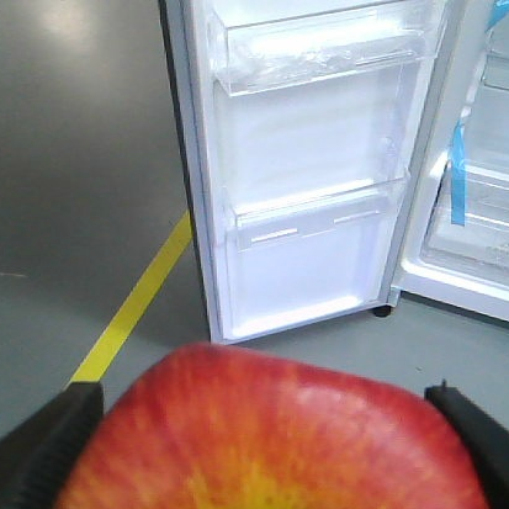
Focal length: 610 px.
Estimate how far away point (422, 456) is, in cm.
8.8
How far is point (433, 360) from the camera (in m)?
1.282
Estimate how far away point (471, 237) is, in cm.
123.3
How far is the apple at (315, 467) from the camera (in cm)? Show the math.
True size ≈ 5.8 cm
Edge pixels: (74, 467), (472, 467)
Size in pixels = 472 - 74 = 398 px
Depth = focal length × true size / size in pixels = 610 × 5.8 / 398 = 8.9 cm
